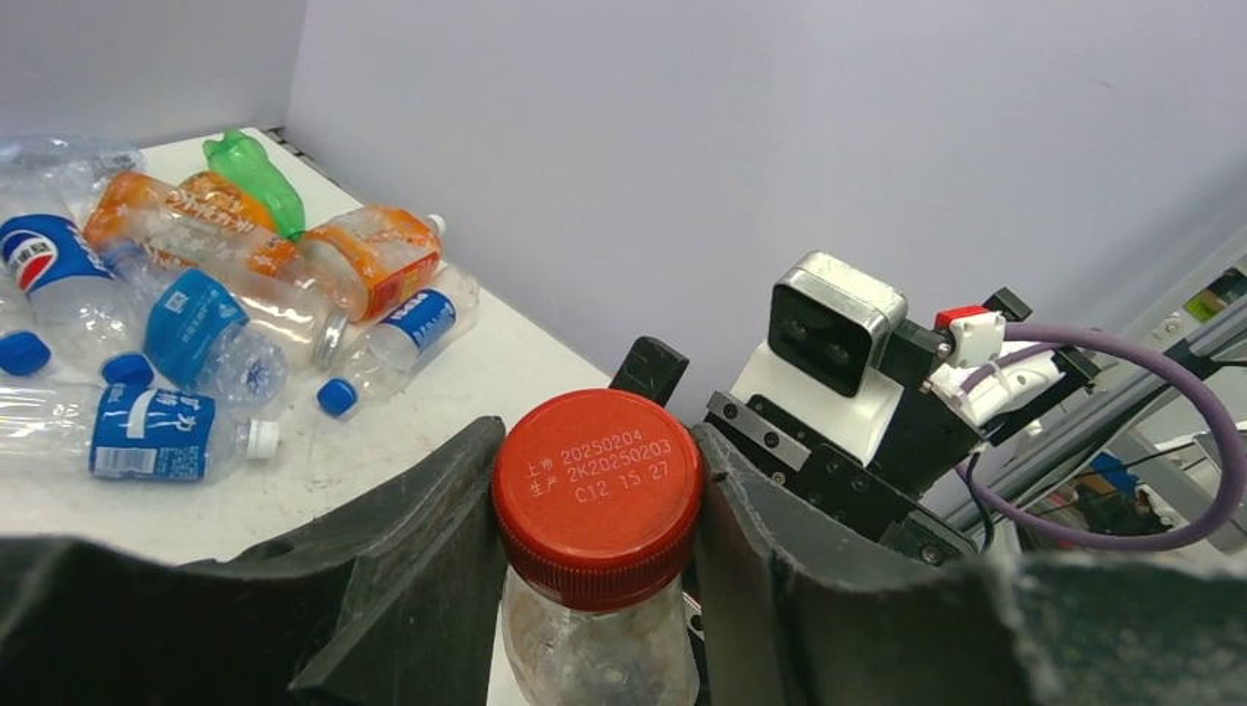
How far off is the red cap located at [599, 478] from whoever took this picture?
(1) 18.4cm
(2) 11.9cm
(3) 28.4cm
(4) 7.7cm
(2) 11.9cm
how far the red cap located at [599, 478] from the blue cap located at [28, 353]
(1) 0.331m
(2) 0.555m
(2) 0.555m
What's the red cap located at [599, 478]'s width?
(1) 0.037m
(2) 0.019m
(1) 0.037m
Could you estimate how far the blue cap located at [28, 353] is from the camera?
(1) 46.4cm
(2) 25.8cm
(1) 46.4cm
